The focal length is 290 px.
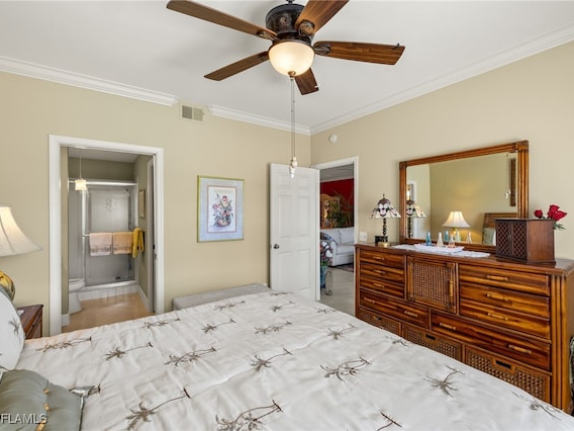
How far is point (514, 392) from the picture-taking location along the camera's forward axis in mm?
1059

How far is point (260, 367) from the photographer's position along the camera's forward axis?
1.29m

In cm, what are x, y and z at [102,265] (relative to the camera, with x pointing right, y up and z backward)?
(-327, -89, -531)

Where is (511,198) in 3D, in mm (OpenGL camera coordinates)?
(1770, 132, -2173)

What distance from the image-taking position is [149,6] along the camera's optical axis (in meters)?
1.79

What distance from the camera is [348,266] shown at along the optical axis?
6990 mm

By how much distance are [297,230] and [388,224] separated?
1.32 m

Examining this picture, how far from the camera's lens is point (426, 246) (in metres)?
2.58

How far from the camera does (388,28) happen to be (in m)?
1.92

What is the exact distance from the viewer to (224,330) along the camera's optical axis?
1.71 metres

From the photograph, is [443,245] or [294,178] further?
[294,178]

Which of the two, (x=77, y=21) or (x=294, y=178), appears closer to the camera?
(x=77, y=21)

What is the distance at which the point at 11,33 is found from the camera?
83.4 inches

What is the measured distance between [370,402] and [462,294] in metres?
1.47

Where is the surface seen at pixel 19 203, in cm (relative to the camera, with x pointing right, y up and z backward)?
(-228, 10, -258)

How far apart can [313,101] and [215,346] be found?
2.70 m

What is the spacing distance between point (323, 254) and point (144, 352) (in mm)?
3921

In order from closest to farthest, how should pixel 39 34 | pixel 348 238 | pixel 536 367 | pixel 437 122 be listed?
pixel 536 367
pixel 39 34
pixel 437 122
pixel 348 238

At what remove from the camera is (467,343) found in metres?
2.06

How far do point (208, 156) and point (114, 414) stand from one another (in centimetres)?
288

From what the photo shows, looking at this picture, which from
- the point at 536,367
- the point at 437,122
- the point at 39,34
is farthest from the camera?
the point at 437,122

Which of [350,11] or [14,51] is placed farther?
[14,51]

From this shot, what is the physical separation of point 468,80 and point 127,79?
3.11 metres
